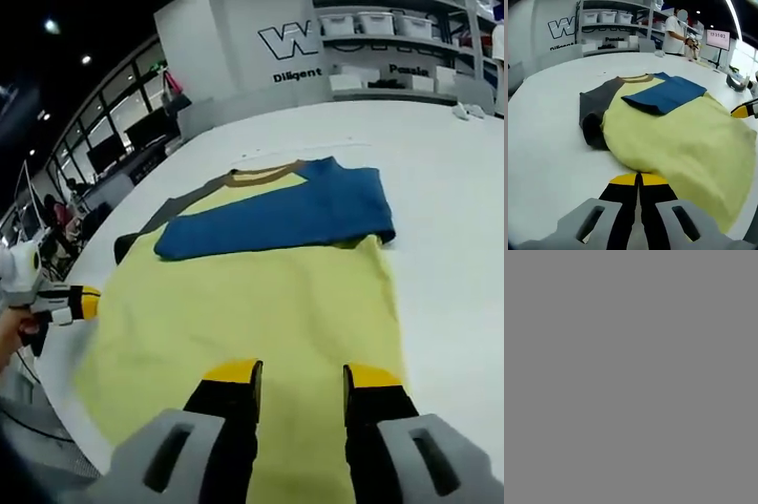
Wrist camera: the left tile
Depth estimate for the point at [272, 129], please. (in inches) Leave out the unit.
23.2
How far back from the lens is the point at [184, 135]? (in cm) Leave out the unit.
214.2
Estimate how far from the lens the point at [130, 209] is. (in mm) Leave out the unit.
530
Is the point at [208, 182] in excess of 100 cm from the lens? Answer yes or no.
No
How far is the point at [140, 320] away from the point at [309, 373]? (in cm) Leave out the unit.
18.7
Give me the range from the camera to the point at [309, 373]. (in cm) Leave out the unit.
12.5
